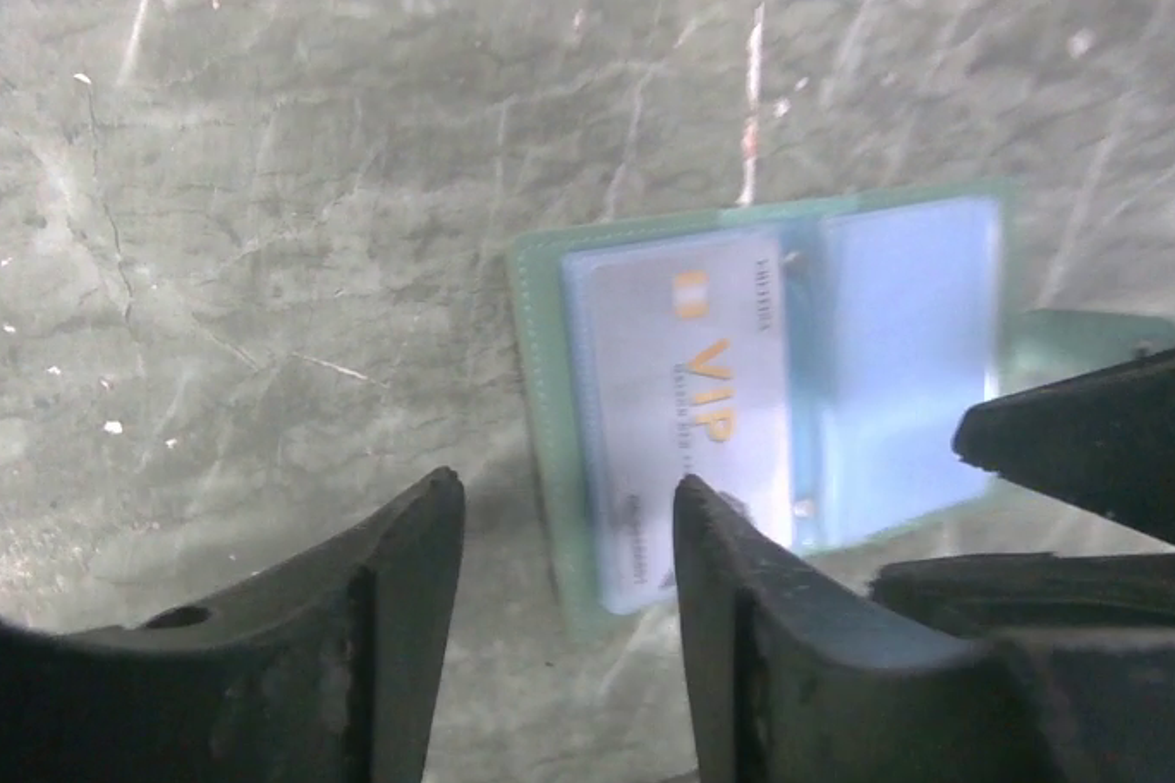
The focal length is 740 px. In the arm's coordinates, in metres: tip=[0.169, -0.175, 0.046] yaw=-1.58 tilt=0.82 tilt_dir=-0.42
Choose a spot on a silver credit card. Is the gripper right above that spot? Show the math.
Silver credit card: pixel (677, 316)
Spot straight below the gripper: (510, 444)
Error right in the image ≈ 0.039 m
Error up in the image ≈ 0.032 m
Image right, in the arm's axes = (cos(yaw), sin(yaw)) = (cos(-1.58), sin(-1.58)) = (-0.009, -1.000)
Image up, in the arm's axes = (-sin(yaw), cos(yaw)) = (1.000, -0.009)
Move = error right · image right + error up · image up = 0.039 · (-0.009, -1.000) + 0.032 · (1.000, -0.009) = (0.032, -0.039) m
Goal = tip + move = (0.169, -0.175) + (0.032, -0.039) = (0.201, -0.214) m
Length of the move = √(0.032² + (-0.039)²) = 0.050 m
Lined up (within 0.02 m)? 0.050 ≥ 0.02, so no
